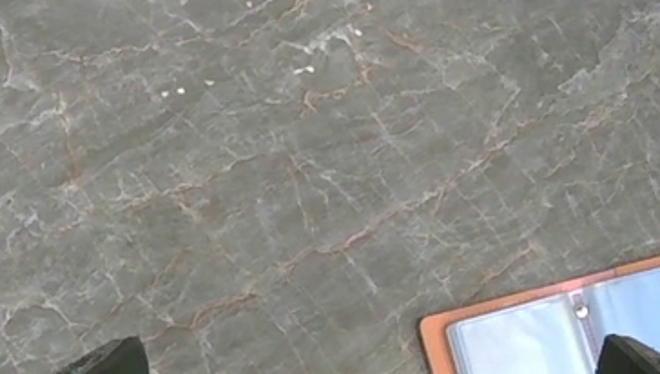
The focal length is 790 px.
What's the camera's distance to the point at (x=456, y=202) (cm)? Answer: Looks like 36.8 cm.
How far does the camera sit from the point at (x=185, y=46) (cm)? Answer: The camera is 37.3 cm from the point at (x=185, y=46).
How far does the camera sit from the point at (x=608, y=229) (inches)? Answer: Estimated at 14.8 in.
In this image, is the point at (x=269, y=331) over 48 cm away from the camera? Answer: No.
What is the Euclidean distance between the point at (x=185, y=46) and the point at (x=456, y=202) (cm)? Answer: Best guess: 14.4 cm.
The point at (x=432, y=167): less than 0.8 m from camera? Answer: Yes.
